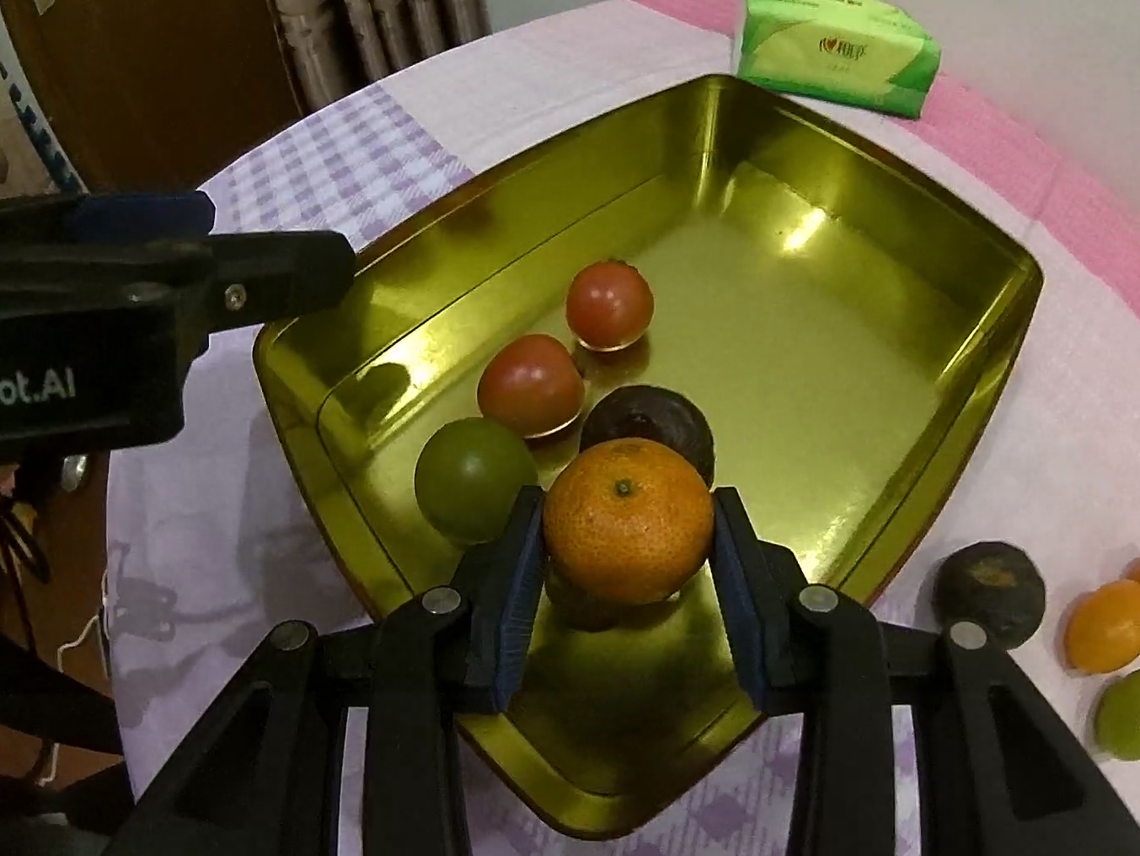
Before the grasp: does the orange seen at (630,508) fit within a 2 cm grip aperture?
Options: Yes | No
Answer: No
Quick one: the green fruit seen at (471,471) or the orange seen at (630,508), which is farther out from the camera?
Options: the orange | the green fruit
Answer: the green fruit
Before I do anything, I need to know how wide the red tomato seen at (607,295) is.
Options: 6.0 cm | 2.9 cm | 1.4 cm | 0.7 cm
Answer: 2.9 cm
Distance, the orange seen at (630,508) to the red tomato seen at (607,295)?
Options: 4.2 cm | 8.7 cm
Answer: 8.7 cm
